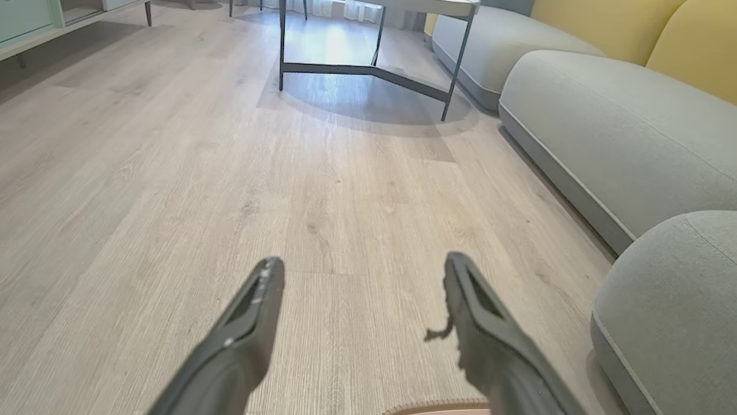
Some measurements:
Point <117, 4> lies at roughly 188.1 cm from the camera.
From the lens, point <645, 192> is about 92.4 cm away.
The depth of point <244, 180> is 112.8 cm.
